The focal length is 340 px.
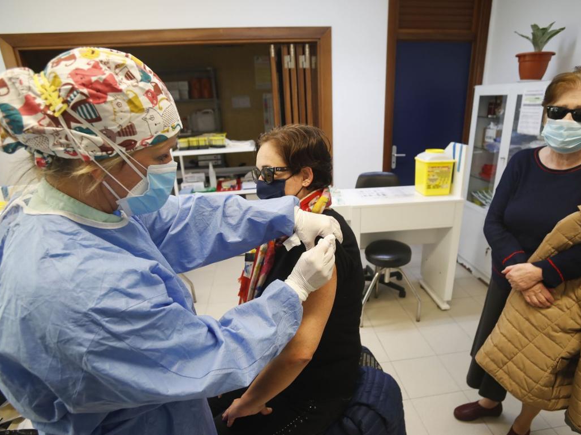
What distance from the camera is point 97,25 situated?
2848 mm

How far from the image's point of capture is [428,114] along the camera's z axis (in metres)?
3.51

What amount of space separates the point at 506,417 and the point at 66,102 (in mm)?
2298

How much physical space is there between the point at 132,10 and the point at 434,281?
3.33 m

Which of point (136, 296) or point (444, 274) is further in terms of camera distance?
point (444, 274)

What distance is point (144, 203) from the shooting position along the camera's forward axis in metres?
0.81

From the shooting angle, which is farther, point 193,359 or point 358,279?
point 358,279

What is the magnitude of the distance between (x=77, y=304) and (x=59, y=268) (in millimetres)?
75

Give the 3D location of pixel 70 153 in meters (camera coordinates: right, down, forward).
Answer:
(-0.42, -0.12, 0.67)

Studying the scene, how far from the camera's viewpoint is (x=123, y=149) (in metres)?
0.72

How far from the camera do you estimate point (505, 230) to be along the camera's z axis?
1.48 m

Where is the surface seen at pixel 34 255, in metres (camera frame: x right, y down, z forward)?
(-0.45, 0.07, 0.62)

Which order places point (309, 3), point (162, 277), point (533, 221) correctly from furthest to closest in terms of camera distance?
point (309, 3) > point (533, 221) > point (162, 277)

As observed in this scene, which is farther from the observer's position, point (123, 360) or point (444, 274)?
point (444, 274)

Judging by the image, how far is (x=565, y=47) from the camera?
2.46 meters

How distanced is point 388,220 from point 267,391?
1732 millimetres

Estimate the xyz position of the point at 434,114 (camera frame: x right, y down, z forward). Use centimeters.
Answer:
(150, -107, 352)

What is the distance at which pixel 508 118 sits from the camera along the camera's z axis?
258 centimetres

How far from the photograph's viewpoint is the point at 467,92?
348cm

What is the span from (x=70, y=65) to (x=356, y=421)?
1095 millimetres

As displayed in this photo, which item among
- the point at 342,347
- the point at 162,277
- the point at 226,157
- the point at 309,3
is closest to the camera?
the point at 162,277

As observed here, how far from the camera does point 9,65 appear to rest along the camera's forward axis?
113 inches

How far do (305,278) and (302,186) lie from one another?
422 mm
